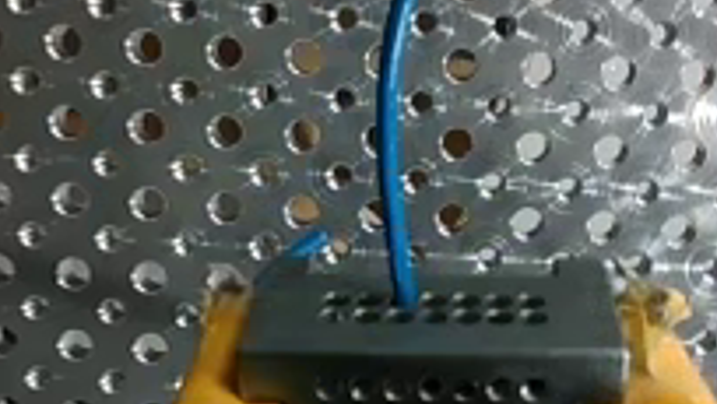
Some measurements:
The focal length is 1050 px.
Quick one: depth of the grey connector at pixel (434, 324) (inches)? ~5 in
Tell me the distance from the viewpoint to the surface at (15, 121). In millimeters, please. ~279 mm
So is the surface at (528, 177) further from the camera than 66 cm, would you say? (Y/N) N
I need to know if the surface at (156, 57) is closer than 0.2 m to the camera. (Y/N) N
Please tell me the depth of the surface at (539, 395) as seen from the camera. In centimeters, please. ~12 cm
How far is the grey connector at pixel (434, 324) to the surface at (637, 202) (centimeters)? ~17 cm
